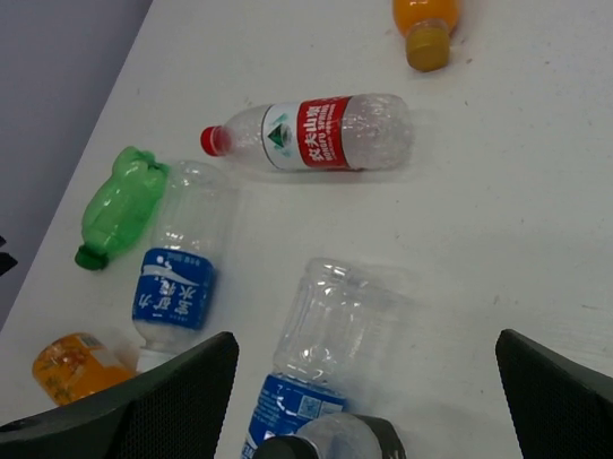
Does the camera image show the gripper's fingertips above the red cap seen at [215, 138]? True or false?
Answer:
False
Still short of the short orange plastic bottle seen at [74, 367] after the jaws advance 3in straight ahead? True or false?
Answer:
True
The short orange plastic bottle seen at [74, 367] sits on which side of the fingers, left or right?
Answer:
Left
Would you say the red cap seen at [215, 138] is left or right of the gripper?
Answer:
Left
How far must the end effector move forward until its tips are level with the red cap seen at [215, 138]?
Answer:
326mm
